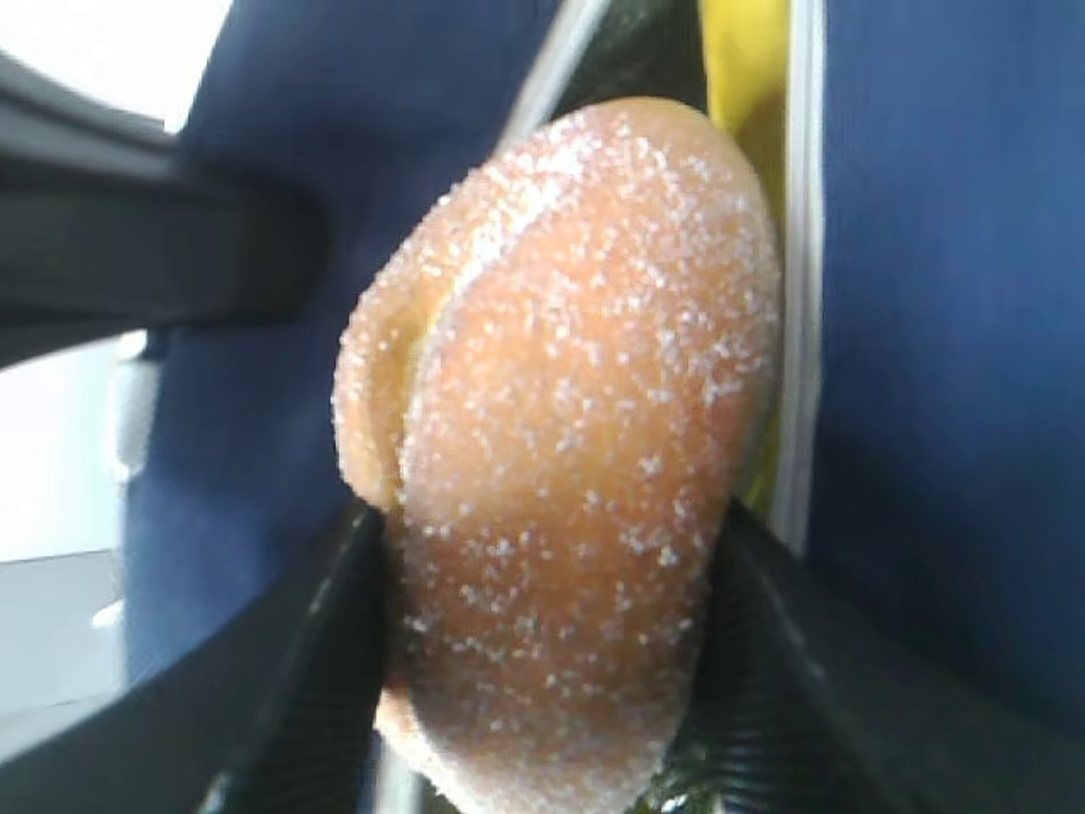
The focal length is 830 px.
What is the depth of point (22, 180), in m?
0.12
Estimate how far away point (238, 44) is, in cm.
12.7
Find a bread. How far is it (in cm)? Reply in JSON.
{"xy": [560, 441], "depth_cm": 9.3}
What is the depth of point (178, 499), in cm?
14.4
